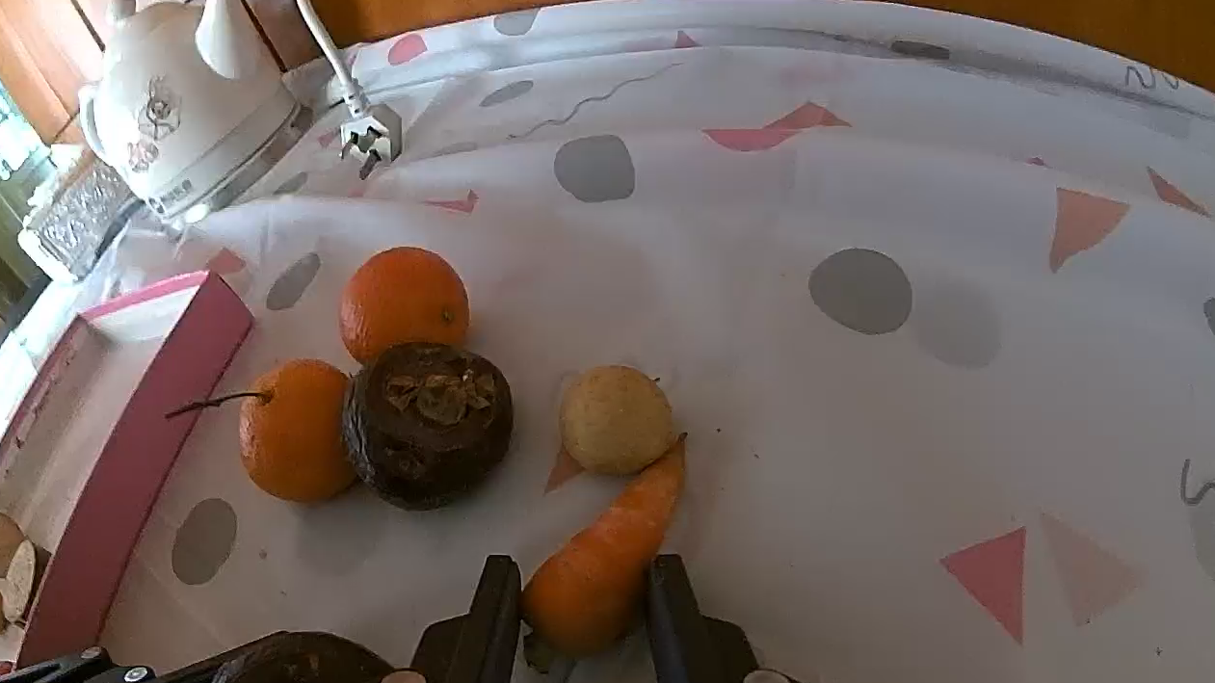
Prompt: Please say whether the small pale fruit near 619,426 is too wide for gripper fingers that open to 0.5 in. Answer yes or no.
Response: yes

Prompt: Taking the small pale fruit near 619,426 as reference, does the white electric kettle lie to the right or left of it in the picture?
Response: left

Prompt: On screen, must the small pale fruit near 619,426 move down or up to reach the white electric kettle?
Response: up

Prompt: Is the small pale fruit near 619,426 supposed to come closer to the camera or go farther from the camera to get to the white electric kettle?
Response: farther

